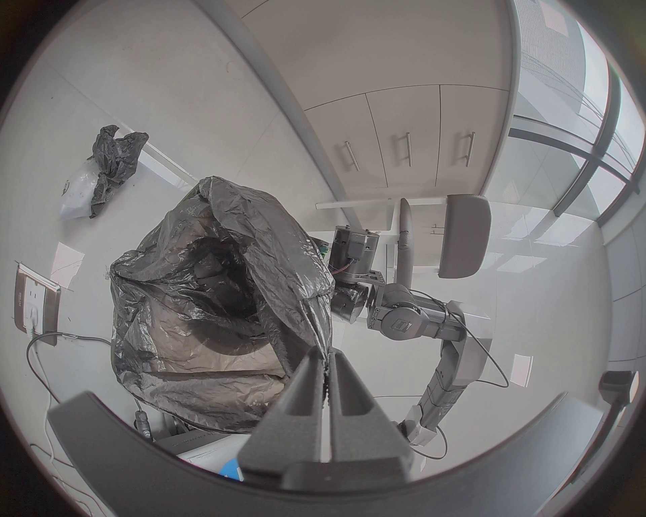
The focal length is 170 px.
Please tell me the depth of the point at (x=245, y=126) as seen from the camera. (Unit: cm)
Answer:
approx. 43.2 cm
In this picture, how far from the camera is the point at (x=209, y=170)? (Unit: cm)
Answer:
approx. 36.8 cm
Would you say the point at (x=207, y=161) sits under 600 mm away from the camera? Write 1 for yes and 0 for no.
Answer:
1
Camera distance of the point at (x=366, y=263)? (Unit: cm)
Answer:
approx. 20.9 cm
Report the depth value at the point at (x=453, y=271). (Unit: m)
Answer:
approx. 0.685 m
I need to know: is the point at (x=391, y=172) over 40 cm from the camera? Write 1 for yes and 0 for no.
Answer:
1
